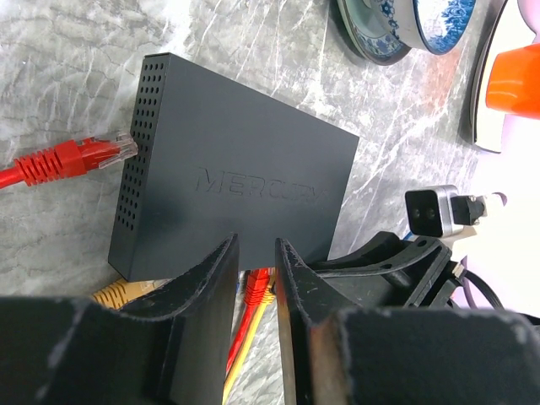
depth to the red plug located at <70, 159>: 124 mm
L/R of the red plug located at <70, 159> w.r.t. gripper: left
